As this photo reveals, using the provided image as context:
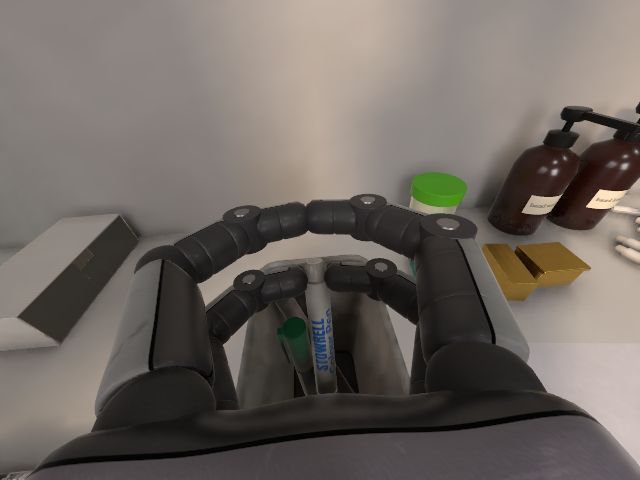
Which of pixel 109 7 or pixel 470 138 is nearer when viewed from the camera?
pixel 109 7

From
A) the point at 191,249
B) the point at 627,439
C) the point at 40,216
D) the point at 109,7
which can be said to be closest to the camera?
the point at 191,249

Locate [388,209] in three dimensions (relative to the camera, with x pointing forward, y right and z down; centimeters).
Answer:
(9.3, 2.7, -1.2)

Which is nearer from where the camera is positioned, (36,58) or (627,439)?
(627,439)

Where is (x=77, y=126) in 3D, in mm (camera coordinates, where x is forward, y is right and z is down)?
(319, -327, -153)

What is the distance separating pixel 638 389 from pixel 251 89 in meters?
0.517

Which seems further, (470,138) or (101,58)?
(470,138)

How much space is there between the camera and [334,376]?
0.147 meters

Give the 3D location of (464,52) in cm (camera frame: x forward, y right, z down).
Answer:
(29.7, 18.1, -23.5)

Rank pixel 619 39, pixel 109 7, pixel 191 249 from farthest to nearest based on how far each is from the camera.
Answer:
pixel 619 39 → pixel 109 7 → pixel 191 249

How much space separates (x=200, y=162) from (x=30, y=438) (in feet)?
1.129

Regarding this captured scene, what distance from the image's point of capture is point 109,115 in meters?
0.313

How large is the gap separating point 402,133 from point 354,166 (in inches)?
3.32

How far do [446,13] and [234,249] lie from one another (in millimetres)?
366

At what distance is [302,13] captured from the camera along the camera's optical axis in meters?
0.263

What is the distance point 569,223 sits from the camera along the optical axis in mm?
384

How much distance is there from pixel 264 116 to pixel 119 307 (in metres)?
0.327

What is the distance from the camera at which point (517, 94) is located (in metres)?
0.332

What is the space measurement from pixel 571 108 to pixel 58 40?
1.987ft

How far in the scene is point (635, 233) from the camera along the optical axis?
37.6 centimetres

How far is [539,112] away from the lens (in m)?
0.350

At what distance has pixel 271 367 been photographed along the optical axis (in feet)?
0.535

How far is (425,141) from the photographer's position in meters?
0.366
